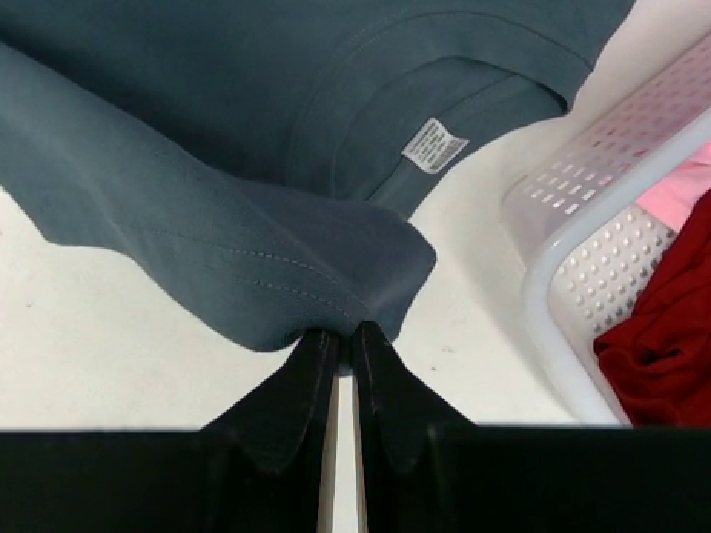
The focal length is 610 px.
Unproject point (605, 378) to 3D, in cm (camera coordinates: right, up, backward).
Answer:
(17.2, -7.7, -41.9)

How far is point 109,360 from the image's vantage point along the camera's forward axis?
0.35 meters

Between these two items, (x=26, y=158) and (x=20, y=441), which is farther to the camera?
(x=26, y=158)

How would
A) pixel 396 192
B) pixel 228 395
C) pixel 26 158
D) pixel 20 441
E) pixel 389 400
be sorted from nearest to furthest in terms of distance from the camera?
pixel 20 441
pixel 389 400
pixel 26 158
pixel 396 192
pixel 228 395

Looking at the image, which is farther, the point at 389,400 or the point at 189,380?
the point at 189,380

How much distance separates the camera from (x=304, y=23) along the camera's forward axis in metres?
0.28

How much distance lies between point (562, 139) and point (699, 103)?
0.281 ft

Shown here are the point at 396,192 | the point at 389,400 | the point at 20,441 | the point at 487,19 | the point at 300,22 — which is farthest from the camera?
the point at 396,192

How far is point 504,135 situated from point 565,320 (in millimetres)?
146

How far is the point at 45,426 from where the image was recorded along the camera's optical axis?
35.5 cm

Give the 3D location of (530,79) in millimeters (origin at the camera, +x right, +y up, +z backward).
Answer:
(96, 103, -330)

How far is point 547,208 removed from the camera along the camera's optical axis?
1.004 feet

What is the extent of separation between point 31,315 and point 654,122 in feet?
1.11

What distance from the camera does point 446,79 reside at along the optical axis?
31.8 cm

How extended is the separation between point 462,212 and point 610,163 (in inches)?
3.68

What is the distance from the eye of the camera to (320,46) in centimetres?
29.2

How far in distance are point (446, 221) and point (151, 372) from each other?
19.7 cm

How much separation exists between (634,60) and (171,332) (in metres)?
0.31

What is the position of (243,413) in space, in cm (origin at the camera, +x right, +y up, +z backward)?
(-1.6, -2.1, -8.6)

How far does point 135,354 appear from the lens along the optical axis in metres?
0.35

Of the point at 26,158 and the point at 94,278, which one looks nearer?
the point at 26,158

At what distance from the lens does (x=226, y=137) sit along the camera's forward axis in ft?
0.98

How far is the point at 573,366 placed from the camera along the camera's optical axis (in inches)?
11.83
